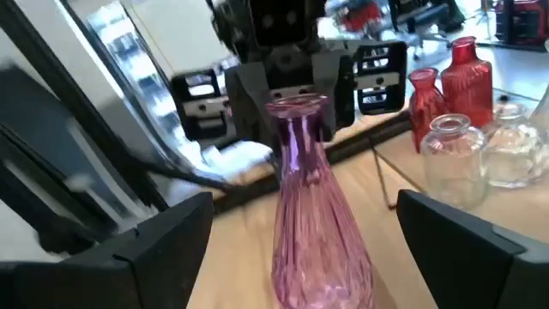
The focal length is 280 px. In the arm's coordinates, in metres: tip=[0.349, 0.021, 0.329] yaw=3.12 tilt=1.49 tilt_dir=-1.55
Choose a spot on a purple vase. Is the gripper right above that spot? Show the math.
Purple vase: pixel (321, 275)
Spot straight below the gripper: below the picture
Gap right in the picture ~ -0.016 m
Gap up in the picture ~ 0.027 m
Picture right, in the arm's axes = (cos(yaw), sin(yaw)) = (cos(3.12), sin(3.12)) = (-1.000, 0.022)
Picture up, in the arm's axes = (-sin(yaw), cos(yaw)) = (-0.022, -1.000)
Move = gap right * picture right + gap up * picture up = -0.016 * (-1.000, 0.022) + 0.027 * (-0.022, -1.000) = (0.015, -0.027) m
New position = tip + move = (0.349, 0.021) + (0.015, -0.027) = (0.364, -0.006) m
Distance to move = sqrt(0.015**2 + (-0.027)**2) = 0.031 m
Lined up (within 0.02 m)? 0.031 >= 0.02, so no
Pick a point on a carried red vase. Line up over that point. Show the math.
Carried red vase: pixel (467, 90)
Spot straight below the gripper: below the picture
Gap right in the picture ~ 0.213 m
Gap up in the picture ~ 0.282 m
Picture right, in the arm's axes = (cos(yaw), sin(yaw)) = (cos(3.12), sin(3.12)) = (-1.000, 0.022)
Picture up, in the arm's axes = (-sin(yaw), cos(yaw)) = (-0.022, -1.000)
Move = gap right * picture right + gap up * picture up = 0.213 * (-1.000, 0.022) + 0.282 * (-0.022, -1.000) = (-0.219, -0.277) m
New position = tip + move = (0.349, 0.021) + (-0.219, -0.277) = (0.130, -0.256) m
Distance to move = sqrt((-0.219)**2 + (-0.277)**2) = 0.353 m
Lined up before the move (within 0.02 m)? 0.353 >= 0.02, so no
